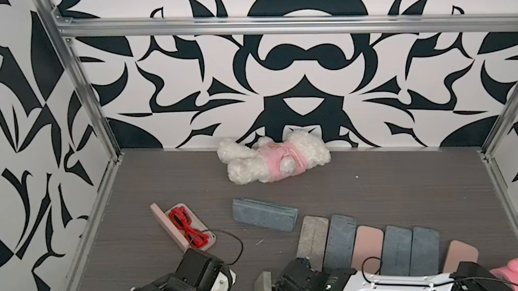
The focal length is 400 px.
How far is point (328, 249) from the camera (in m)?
0.971
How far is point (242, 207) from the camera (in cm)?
99.9
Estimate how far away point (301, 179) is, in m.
1.138
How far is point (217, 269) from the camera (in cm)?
64.4
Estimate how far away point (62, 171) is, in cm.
101.1
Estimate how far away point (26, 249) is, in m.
0.867
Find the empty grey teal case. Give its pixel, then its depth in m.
(257, 213), 0.999 m
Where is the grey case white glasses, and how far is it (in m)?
(342, 228), 1.012 m
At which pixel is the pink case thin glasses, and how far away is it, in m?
(368, 239), 0.994 m
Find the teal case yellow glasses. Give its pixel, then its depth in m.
(313, 235), 0.995 m
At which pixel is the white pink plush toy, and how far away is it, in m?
(263, 162), 1.071 m
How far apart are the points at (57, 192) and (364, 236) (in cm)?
77.8
